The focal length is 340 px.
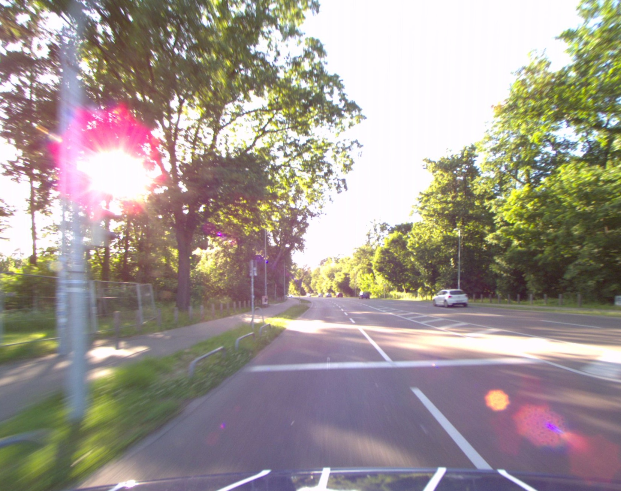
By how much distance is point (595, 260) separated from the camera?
22286 millimetres

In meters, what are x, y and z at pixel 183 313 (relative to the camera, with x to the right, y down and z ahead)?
(-7.80, 4.29, 21.14)

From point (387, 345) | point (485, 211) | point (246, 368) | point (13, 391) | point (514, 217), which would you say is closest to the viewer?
point (13, 391)

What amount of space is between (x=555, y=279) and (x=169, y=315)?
1443 inches

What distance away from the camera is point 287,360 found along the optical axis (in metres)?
8.49

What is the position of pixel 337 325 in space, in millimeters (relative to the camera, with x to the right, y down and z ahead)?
(1349, 3947, 16375)

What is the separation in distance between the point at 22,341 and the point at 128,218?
23228 mm

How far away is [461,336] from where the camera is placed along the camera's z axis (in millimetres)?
11042

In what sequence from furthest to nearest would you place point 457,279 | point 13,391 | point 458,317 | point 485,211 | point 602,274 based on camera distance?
point 485,211
point 457,279
point 602,274
point 458,317
point 13,391

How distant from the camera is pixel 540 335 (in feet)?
34.4

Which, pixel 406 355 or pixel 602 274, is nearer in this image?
pixel 406 355

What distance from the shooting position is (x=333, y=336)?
40.9ft

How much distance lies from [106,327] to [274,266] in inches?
1780

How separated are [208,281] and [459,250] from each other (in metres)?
31.6

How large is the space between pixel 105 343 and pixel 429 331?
37.3ft

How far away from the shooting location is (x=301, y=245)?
208ft

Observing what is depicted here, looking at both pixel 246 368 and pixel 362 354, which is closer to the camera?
pixel 246 368

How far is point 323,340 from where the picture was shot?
11345 millimetres

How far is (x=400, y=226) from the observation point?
3158 inches

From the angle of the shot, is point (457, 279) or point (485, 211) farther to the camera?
point (485, 211)

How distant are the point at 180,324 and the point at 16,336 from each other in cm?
603

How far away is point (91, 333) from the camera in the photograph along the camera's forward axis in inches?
519

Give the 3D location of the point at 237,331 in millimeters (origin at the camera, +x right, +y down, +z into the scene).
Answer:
(-2829, 3382, 13083)
